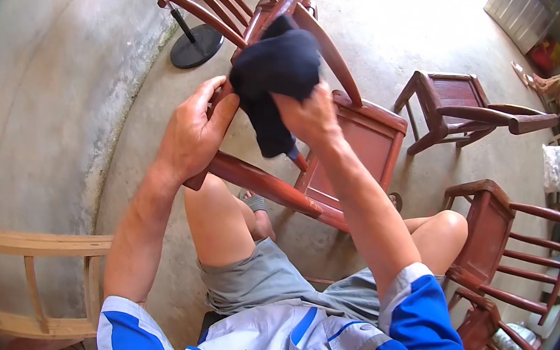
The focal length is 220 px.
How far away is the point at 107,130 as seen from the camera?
91.7 centimetres

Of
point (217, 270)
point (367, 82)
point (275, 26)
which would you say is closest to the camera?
point (275, 26)

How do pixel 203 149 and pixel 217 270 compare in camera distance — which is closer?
pixel 203 149

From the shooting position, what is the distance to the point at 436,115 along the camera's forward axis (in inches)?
22.51

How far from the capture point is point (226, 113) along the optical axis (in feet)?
0.774

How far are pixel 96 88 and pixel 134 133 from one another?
35.9 centimetres

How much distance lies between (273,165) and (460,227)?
28.59 inches

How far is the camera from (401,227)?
0.818ft

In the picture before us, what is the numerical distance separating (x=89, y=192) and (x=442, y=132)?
5.513 ft

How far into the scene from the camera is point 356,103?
0.546m

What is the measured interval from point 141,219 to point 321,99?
25.7 cm

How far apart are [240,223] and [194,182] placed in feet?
0.750

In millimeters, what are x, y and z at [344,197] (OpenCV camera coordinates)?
(86, 30, 276)

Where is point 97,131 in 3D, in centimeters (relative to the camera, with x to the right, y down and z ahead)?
(-100.9, -23.8, 85.1)

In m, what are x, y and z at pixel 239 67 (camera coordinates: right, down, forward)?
(-0.044, -0.117, 0.211)

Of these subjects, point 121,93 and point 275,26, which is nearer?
point 275,26

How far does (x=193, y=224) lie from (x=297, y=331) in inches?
11.55

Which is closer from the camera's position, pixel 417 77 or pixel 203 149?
pixel 203 149

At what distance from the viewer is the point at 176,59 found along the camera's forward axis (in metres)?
1.022

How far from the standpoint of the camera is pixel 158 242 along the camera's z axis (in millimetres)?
246

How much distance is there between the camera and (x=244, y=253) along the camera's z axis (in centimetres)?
44.1

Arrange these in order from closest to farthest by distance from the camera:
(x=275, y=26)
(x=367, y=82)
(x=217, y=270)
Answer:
(x=275, y=26) < (x=217, y=270) < (x=367, y=82)

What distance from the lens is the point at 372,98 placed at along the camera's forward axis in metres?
0.906
